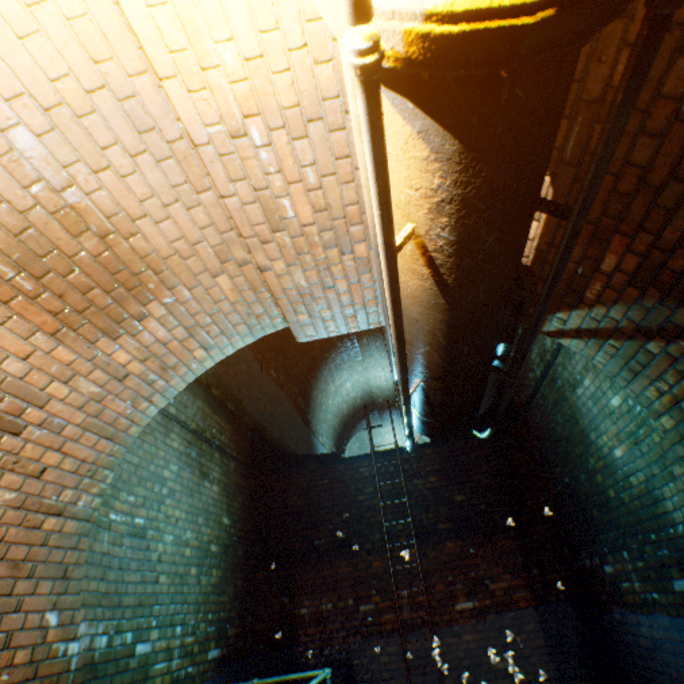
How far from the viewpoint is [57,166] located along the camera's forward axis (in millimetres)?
2038

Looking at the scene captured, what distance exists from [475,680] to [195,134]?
7215 millimetres

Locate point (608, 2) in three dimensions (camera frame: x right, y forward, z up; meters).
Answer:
(0.42, 0.67, 0.53)

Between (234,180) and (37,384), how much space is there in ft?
5.38

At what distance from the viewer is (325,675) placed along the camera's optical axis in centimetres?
419

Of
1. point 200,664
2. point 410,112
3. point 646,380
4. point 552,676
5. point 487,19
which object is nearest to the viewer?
point 487,19

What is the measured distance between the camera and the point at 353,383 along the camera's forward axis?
1594 cm

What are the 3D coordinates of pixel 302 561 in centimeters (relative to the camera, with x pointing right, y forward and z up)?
(-62, 695, -354)

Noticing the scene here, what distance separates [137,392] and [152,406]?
0.23 m

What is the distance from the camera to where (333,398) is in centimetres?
1536

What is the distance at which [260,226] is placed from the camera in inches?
101

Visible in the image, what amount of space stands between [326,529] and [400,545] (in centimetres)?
124

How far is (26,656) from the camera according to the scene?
2.75m

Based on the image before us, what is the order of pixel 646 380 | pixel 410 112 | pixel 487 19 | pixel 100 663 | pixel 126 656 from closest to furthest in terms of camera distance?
pixel 487 19
pixel 410 112
pixel 646 380
pixel 100 663
pixel 126 656

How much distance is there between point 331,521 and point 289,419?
153 inches

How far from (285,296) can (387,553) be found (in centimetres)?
530

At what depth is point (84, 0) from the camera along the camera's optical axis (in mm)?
1665

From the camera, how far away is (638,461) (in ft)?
11.9

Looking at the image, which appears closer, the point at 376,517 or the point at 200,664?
the point at 200,664

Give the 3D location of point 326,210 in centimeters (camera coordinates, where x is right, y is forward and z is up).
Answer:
(-8, 252, 76)

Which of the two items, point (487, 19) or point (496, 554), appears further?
point (496, 554)

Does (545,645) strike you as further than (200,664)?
Yes

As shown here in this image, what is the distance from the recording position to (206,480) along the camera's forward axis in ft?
18.7
